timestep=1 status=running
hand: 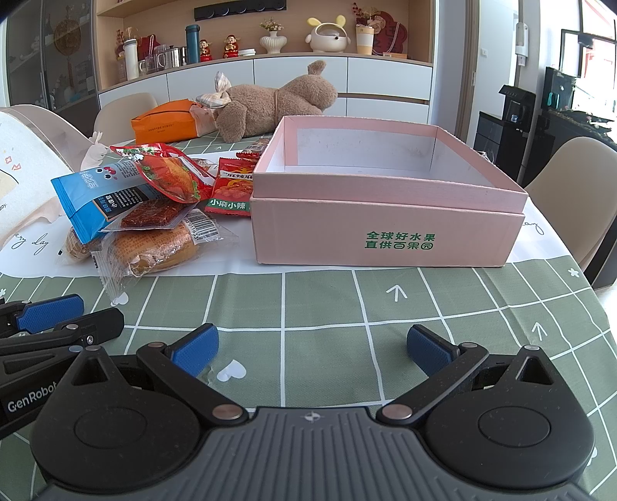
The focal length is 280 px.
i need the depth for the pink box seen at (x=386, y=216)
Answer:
~18.0 centimeters
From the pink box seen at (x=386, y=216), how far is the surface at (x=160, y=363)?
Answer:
~15.3 centimeters
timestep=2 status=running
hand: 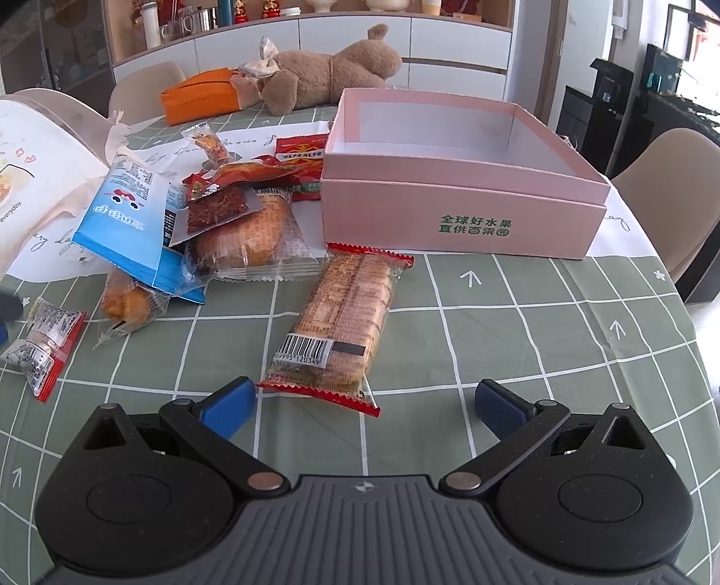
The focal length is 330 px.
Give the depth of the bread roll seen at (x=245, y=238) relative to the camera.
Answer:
~18.6 centimeters
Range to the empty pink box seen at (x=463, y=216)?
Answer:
~20.5 centimeters
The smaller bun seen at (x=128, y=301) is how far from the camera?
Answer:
~16.1 centimeters
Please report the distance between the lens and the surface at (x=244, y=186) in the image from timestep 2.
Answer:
~22.1 centimeters
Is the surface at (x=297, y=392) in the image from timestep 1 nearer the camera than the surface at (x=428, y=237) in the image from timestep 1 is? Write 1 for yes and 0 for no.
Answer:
1
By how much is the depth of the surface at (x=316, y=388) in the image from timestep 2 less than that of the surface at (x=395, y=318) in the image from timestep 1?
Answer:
2.8 centimeters
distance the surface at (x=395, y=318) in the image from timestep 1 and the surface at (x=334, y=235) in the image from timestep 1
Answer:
~6.6 centimeters
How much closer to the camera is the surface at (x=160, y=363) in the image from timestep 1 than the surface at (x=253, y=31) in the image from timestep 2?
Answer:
83.8 centimeters
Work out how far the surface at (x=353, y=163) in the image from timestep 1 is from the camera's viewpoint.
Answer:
~35.3 centimeters
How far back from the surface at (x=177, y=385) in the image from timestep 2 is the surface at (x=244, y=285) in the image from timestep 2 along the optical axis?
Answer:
~4.9 centimeters
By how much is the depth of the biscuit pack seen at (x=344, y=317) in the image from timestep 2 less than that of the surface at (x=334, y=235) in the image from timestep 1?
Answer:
3.0 centimeters
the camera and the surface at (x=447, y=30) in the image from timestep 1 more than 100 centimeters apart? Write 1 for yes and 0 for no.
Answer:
1
